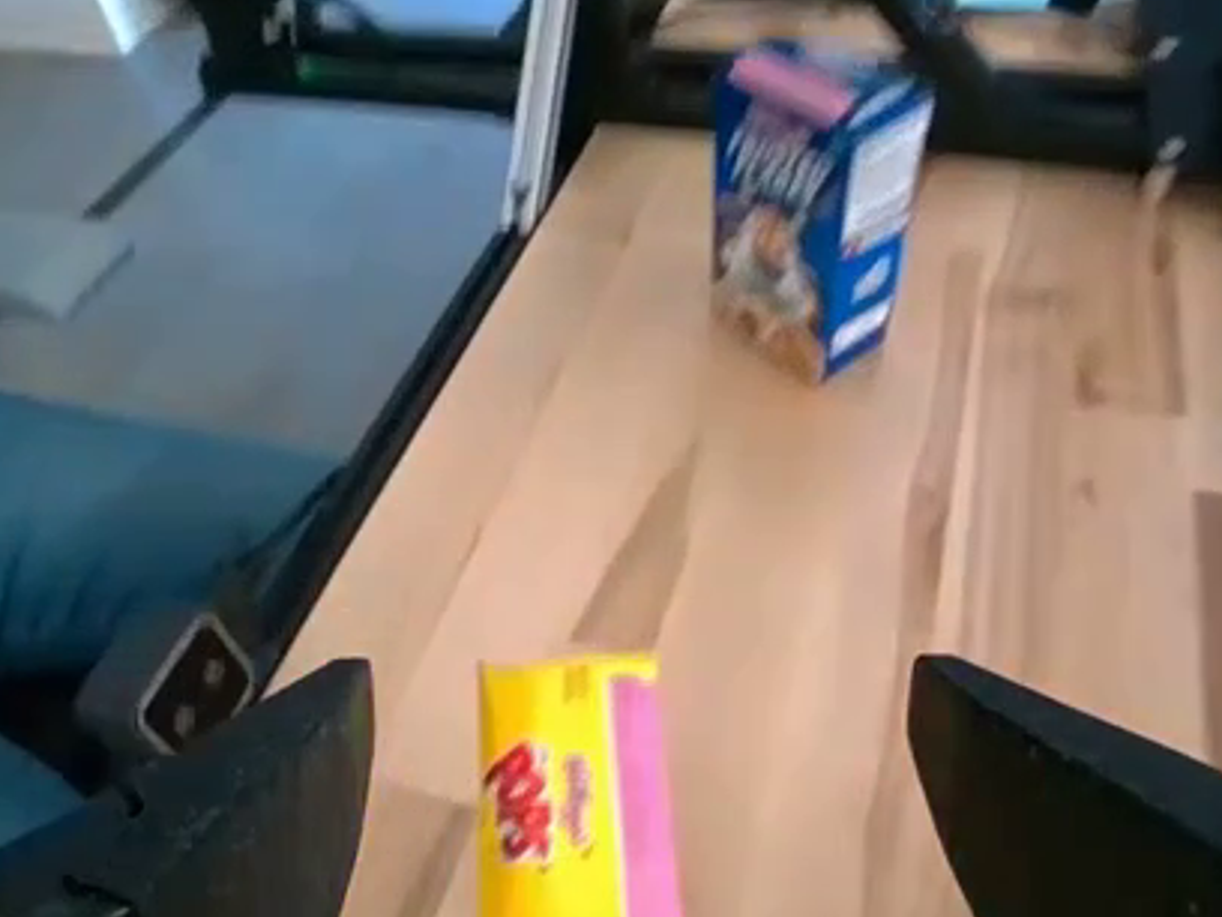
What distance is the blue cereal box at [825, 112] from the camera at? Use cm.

about 34.9 centimetres

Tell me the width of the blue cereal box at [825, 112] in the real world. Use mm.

about 80 millimetres

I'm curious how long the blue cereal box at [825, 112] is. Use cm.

about 12.9 centimetres

